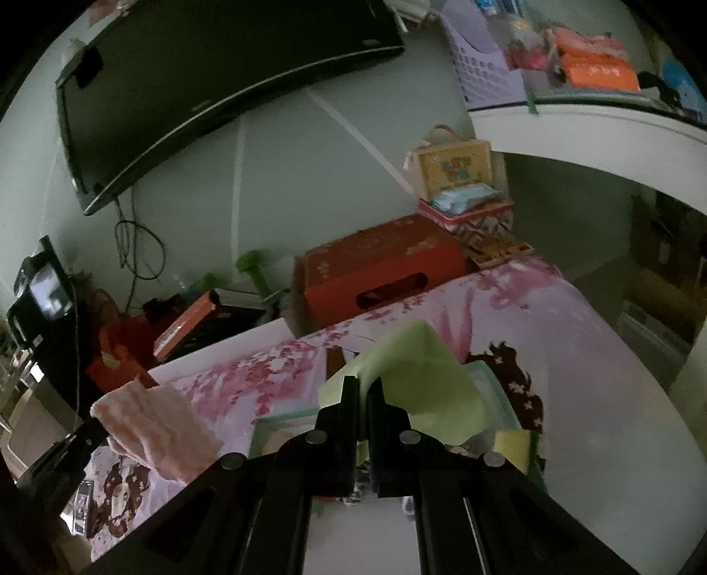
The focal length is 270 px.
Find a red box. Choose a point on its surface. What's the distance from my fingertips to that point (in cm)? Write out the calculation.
Where the fingertips would meet: at (360, 387), depth: about 12.9 cm
Red box: at (401, 258), depth: about 52.7 cm
Ahead = object depth - fingertip depth = 52.7 - 12.9 = 39.8 cm
Right of the fingertips: about 8.5 cm
Down from the fingertips: about -14.3 cm
Distance = sqrt(ahead^2 + right^2 + down^2) = sqrt(39.8^2 + 8.5^2 + (-14.3)^2) = 43.1 cm
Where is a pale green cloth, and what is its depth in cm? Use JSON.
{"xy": [423, 378], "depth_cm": 13.5}
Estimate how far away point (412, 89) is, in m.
0.536
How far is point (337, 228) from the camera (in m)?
0.728
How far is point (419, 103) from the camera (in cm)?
56.1
